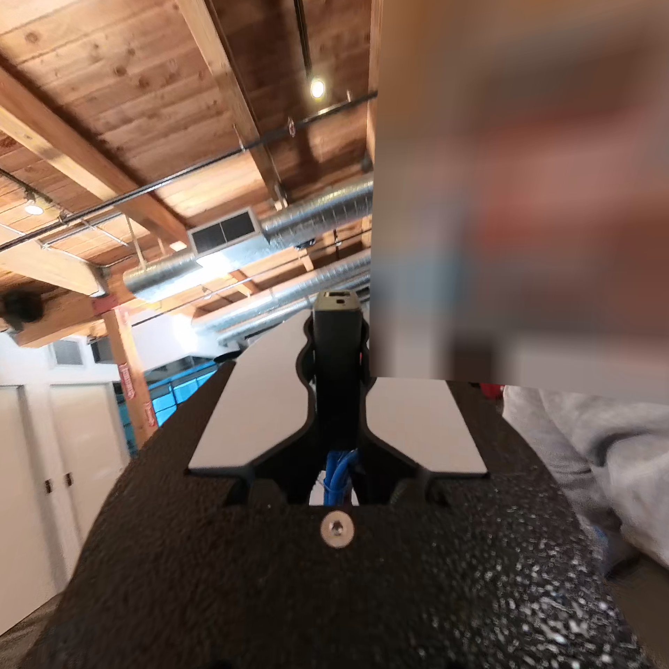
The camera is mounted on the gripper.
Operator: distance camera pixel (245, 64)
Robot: Roughly 209.8 centimetres from the viewpoint.
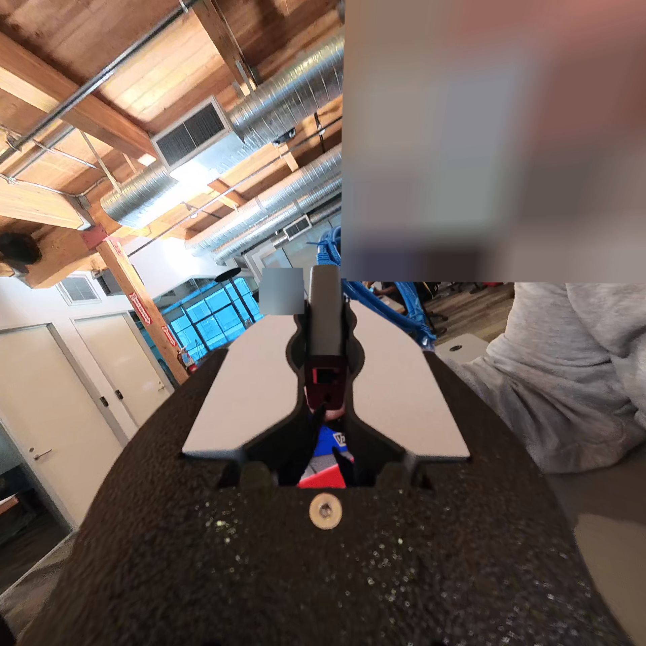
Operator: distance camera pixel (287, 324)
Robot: Roughly 10.7 centimetres from the viewpoint.
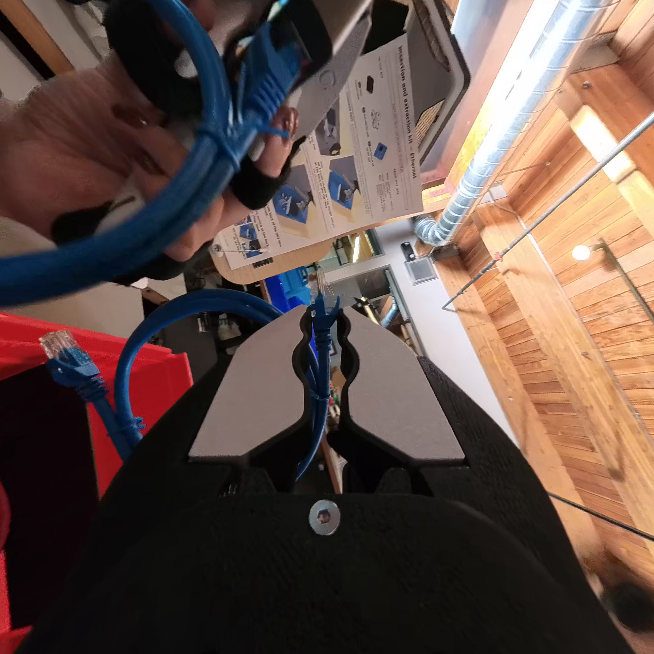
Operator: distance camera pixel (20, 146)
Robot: Roughly 11.4 centimetres from the viewpoint.
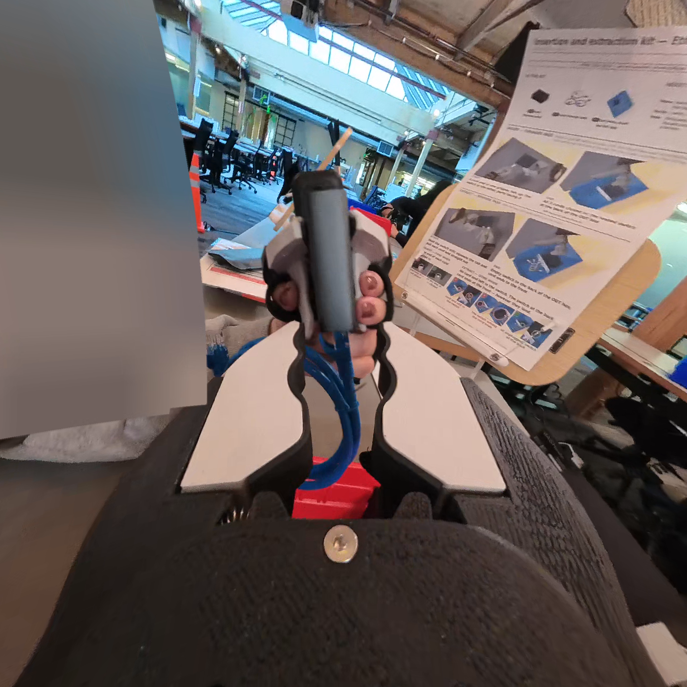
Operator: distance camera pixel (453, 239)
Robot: Roughly 51.0 centimetres from the viewpoint.
